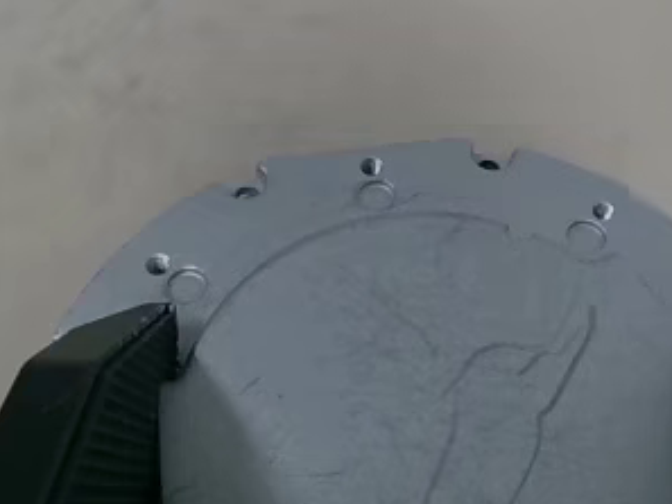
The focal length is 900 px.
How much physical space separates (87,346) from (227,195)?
0.113ft

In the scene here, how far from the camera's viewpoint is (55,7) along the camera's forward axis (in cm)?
20.1

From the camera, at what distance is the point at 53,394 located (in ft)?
0.243

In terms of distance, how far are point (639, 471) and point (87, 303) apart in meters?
0.062

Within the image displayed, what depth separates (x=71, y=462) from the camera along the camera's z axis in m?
0.067

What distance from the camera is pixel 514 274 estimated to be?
102 mm

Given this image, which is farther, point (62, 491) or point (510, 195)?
point (510, 195)

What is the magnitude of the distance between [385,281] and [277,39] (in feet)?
0.349

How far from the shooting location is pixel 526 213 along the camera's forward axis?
0.358 feet

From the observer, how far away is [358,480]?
0.087 m

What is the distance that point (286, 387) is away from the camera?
0.307ft

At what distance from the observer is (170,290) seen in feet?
0.341

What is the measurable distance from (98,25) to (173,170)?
0.154 feet

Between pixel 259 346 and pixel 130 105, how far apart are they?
0.102 metres

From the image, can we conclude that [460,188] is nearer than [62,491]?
No

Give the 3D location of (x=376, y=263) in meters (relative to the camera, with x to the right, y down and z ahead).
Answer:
(0.005, 0.001, 0.103)

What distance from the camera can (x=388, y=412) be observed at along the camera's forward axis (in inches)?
3.61

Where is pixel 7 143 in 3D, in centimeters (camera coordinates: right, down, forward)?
(-6.5, -2.2, 17.8)

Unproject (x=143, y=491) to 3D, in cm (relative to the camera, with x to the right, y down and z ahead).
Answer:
(-1.8, 2.3, 8.5)

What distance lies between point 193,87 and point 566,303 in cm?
11.0
